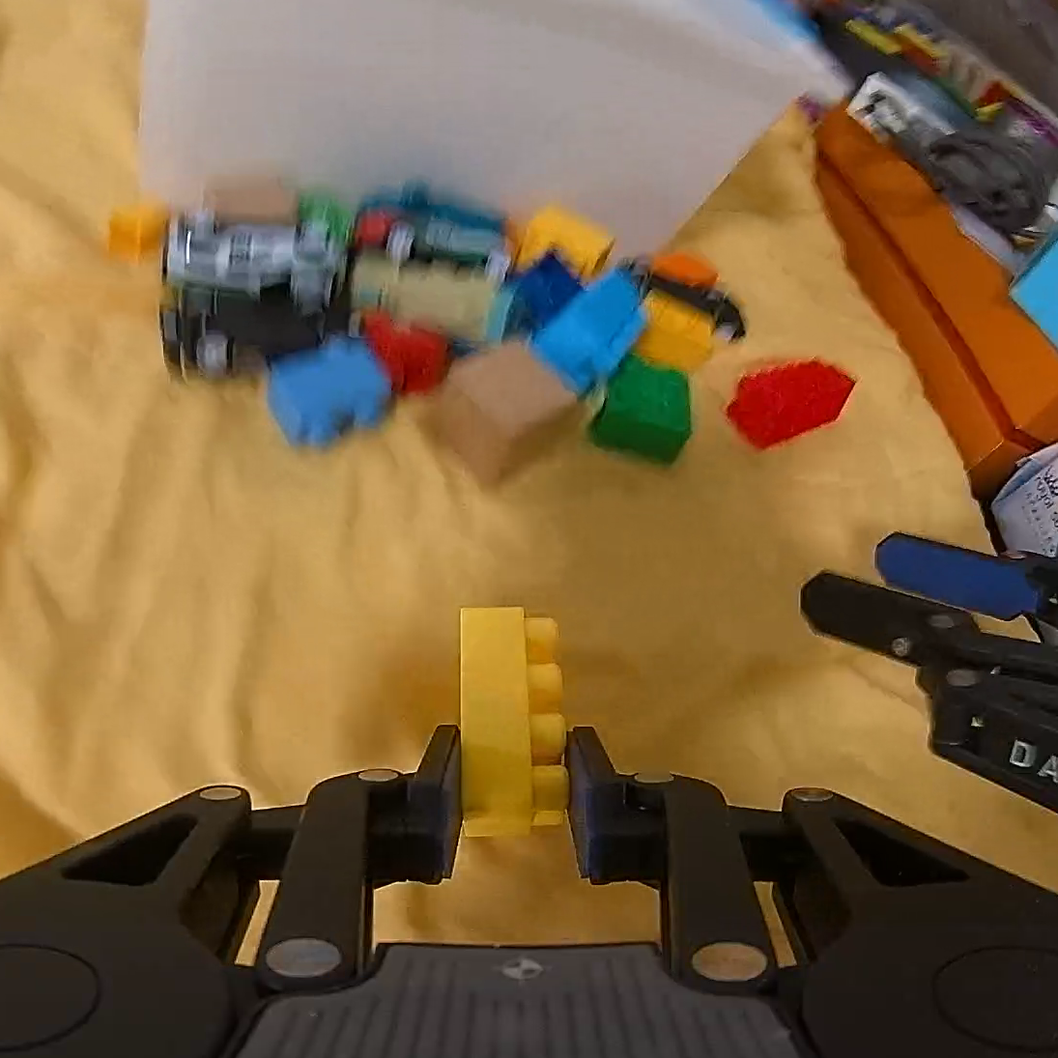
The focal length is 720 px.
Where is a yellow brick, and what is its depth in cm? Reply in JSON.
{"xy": [512, 682], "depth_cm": 14.6}
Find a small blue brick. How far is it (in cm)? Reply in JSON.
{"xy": [329, 390], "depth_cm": 19.6}
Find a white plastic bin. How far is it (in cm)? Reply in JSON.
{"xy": [517, 54], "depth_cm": 19.7}
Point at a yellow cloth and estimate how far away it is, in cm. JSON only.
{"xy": [44, 586], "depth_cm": 15.1}
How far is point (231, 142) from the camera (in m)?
0.21
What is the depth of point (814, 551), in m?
0.26
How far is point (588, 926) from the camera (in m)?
0.16
